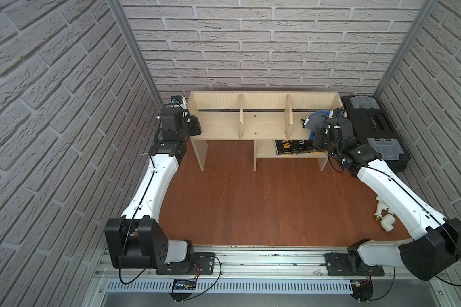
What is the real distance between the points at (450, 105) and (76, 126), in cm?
122.0
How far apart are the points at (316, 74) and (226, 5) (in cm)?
52.9
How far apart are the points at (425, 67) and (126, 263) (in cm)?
114.8
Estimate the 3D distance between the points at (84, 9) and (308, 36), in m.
0.814
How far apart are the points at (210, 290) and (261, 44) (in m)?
0.984
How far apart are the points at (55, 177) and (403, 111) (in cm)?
129.8
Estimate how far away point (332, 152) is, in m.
0.616
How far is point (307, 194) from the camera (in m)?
0.930
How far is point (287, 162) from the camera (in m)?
1.038
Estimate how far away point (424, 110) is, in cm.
82.4
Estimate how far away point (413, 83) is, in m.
0.881
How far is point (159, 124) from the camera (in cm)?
59.9
